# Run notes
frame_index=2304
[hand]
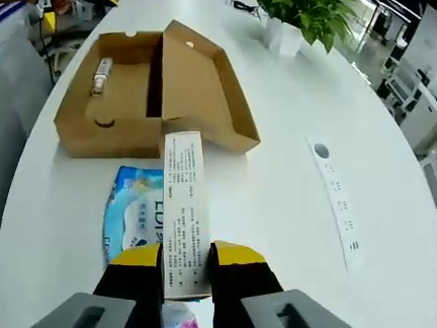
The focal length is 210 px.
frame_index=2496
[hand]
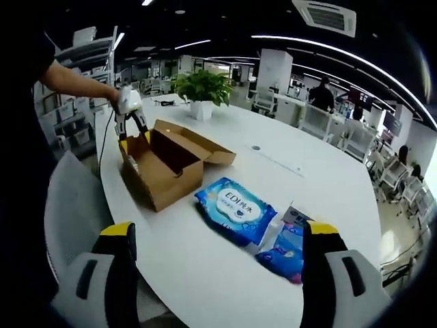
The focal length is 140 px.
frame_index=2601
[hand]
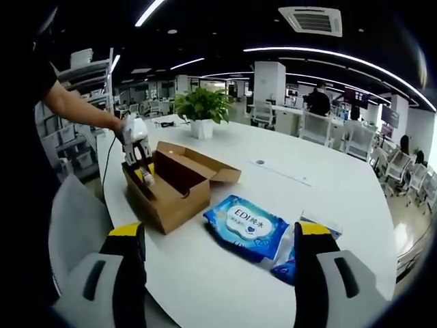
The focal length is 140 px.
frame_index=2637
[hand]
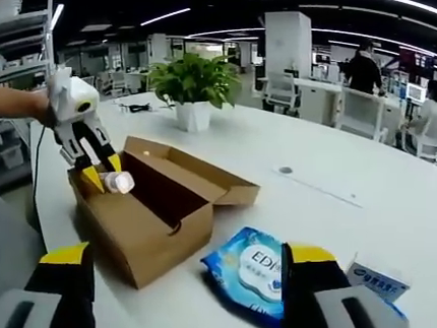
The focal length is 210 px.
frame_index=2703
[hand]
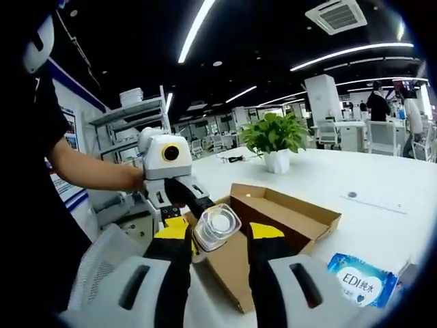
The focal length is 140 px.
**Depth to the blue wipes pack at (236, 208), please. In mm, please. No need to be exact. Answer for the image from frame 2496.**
310

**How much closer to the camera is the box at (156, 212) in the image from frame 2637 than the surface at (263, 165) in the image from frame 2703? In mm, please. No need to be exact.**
521

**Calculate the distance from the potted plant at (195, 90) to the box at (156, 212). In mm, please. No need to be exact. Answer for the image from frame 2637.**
523

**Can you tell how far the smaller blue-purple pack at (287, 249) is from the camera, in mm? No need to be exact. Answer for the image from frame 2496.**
213

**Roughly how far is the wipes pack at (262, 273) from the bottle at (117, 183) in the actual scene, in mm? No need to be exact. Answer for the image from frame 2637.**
241

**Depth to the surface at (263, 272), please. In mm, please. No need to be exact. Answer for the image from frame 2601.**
215

